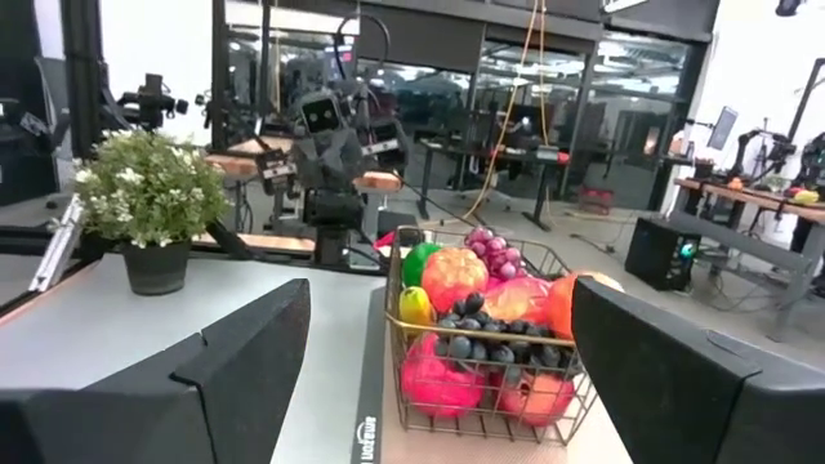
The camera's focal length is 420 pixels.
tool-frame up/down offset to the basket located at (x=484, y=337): 143 millimetres down
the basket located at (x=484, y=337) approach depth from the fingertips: 187 millimetres
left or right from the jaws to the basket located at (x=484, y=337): right
